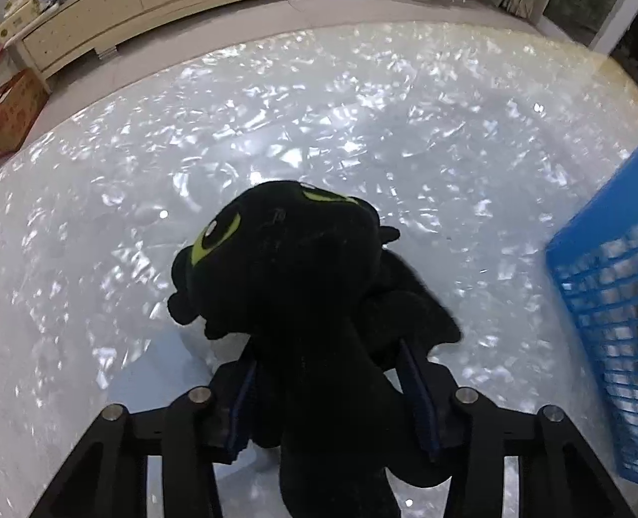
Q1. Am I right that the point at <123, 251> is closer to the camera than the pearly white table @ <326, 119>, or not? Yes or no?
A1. Yes

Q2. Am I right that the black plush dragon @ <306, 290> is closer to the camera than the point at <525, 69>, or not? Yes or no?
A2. Yes

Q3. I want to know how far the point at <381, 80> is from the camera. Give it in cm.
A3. In this image, the depth of the point at <381, 80> is roughly 20.2 cm.

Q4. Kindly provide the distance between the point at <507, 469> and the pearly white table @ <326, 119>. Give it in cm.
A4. Straight-line distance, the point at <507, 469> to the pearly white table @ <326, 119>: 24.3 cm.

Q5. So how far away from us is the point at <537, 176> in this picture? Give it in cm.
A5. The z-distance from the camera to the point at <537, 176> is 17.9 cm.

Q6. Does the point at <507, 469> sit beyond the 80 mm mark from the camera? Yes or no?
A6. Yes

